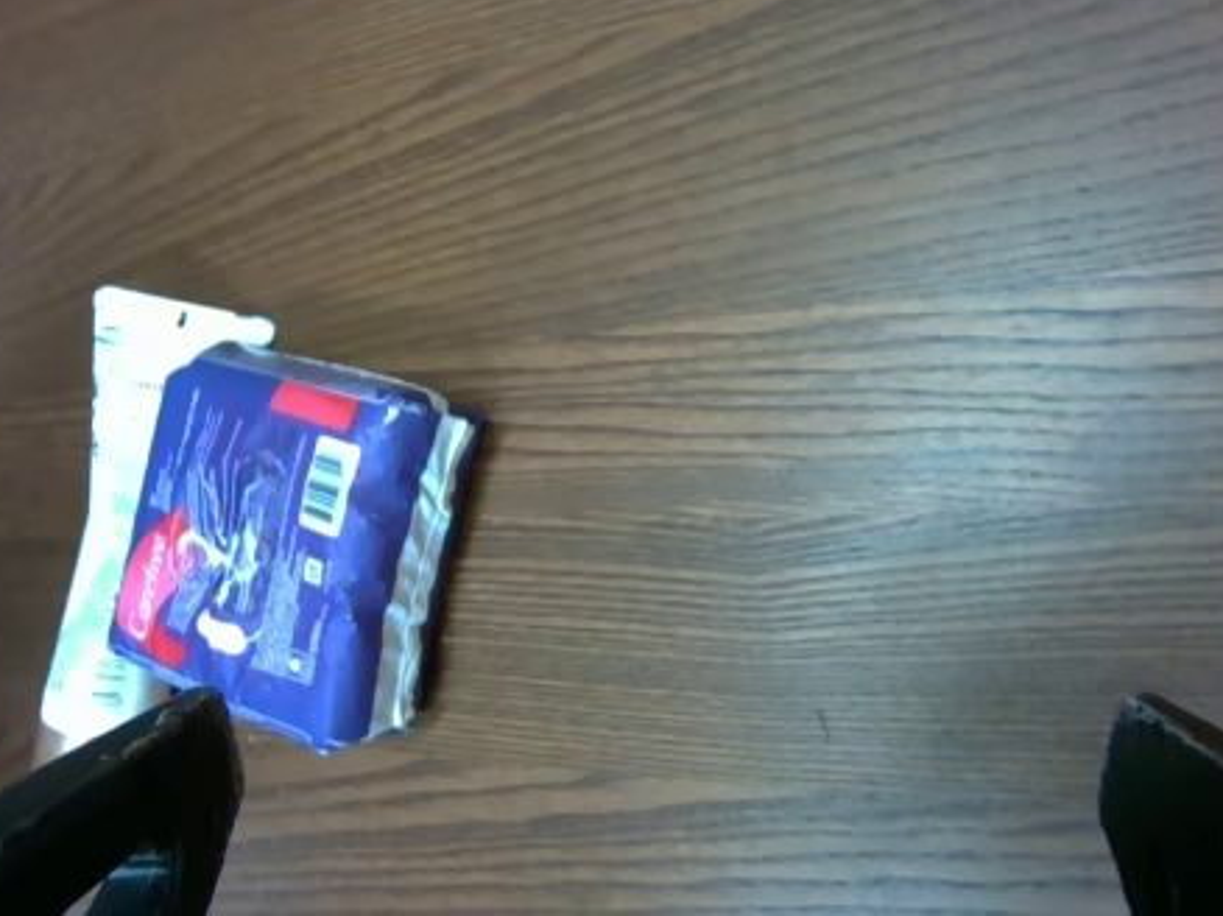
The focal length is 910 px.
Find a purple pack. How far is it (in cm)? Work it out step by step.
Pixel: (311, 459)
Edges: (250, 717), (332, 366)
Size in pixels = sqrt((332 - 250)^2 + (717 - 366)^2) = 360 px
Physical size ≈ 12.9 cm
Depth = focal length * physical size / size in pixels = 910 * 12.9 / 360 = 32.6 cm
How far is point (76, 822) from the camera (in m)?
0.070
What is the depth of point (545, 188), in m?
0.364
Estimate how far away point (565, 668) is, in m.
0.340
